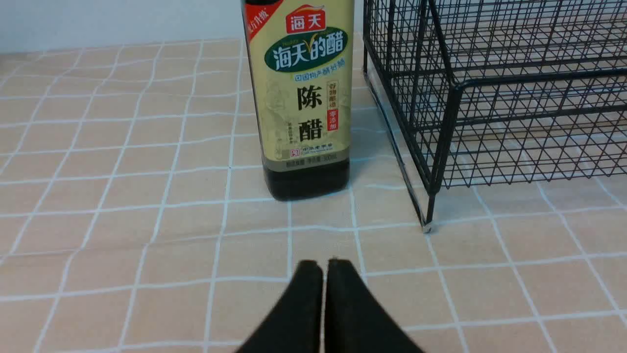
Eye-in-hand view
**Question:** Is the surface at (202, 51) nearer the camera than the surface at (49, 150) is?
**Answer:** no

**Question:** Is the surface at (501, 71) nearer the camera than the surface at (86, 211) is?
**Answer:** no

**Question:** Is the surface at (350, 66) nearer the camera than the surface at (187, 132) is?
**Answer:** yes

